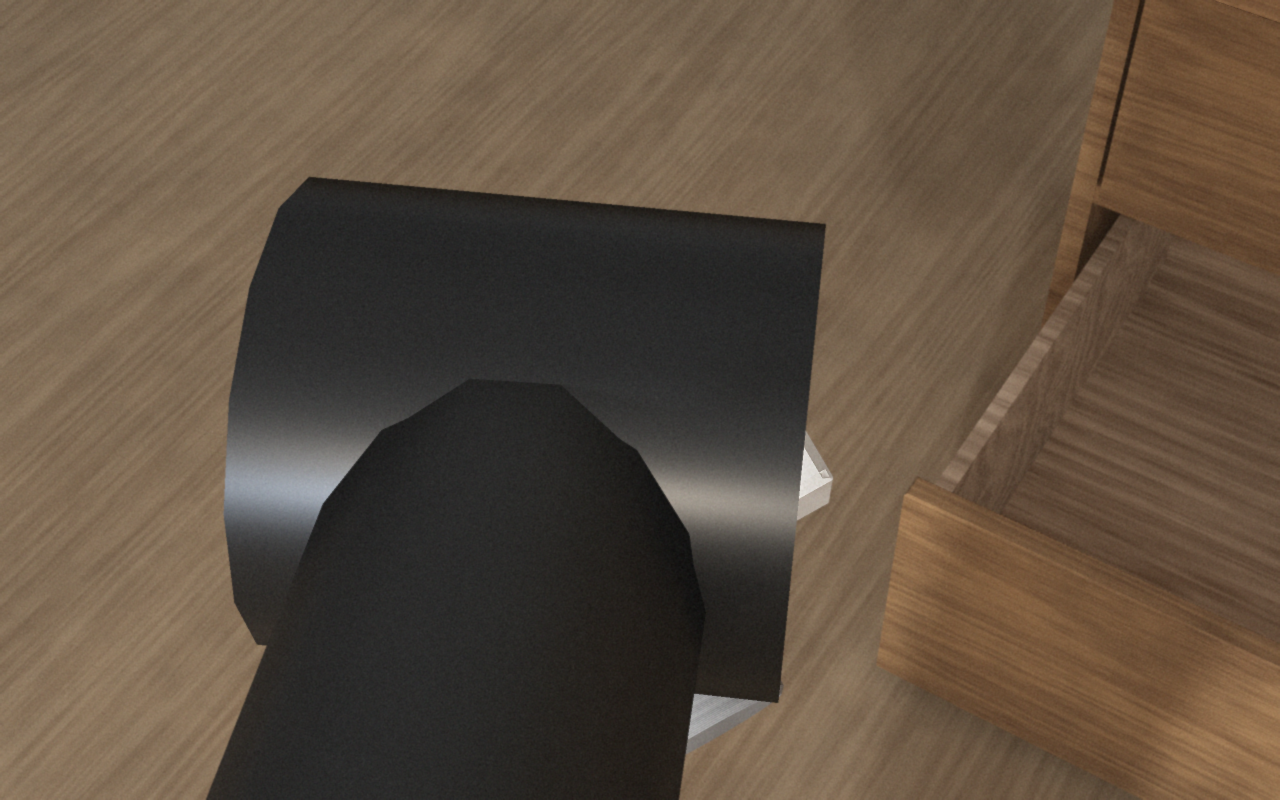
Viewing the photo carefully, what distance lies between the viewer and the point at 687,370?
0.343 metres

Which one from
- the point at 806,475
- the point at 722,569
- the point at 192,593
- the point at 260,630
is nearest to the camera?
the point at 722,569

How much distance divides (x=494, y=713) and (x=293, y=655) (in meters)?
0.038

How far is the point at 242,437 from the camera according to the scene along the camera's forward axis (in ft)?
1.138

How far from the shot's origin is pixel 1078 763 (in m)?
0.852

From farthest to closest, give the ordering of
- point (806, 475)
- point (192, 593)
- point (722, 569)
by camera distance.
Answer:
1. point (192, 593)
2. point (806, 475)
3. point (722, 569)

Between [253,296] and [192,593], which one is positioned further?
[192,593]

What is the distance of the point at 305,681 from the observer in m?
0.293

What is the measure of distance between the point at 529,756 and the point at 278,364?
0.101 metres

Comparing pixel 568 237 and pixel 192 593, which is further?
pixel 192 593

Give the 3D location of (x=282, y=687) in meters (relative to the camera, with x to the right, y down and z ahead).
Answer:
(-0.054, 0.043, 0.295)

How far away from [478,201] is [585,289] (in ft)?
0.122

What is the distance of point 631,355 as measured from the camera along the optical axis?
0.344 metres

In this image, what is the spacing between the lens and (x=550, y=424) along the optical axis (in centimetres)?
33.4

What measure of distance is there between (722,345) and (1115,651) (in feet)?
1.613

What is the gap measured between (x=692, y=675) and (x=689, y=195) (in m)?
0.804

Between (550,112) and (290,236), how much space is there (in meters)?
0.820

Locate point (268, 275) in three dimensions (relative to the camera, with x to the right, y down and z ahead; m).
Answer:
(-0.067, -0.022, 0.353)

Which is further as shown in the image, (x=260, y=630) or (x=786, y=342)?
(x=260, y=630)

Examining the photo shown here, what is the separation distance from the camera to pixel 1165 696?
2.591 feet

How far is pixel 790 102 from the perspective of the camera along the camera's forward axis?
1.175 metres

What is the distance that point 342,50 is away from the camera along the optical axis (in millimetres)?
1206

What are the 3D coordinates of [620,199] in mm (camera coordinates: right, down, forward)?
(-11, -114, 1117)
